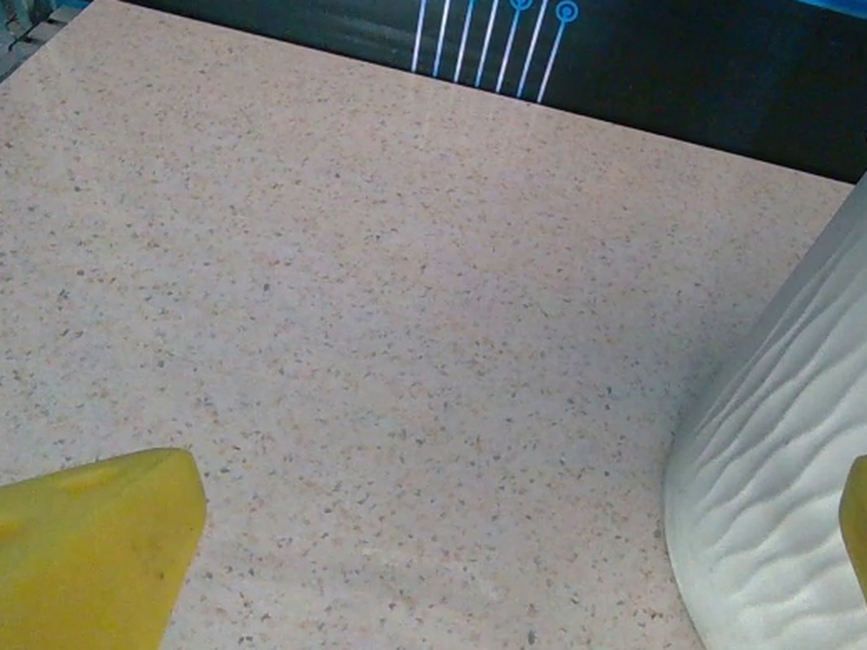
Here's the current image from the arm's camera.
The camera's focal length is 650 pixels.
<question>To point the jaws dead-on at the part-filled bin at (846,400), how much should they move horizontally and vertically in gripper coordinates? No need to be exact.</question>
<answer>Right 11 cm, down 7 cm</answer>
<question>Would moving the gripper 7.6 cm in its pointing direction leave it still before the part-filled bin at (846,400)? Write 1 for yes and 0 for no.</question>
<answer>1</answer>
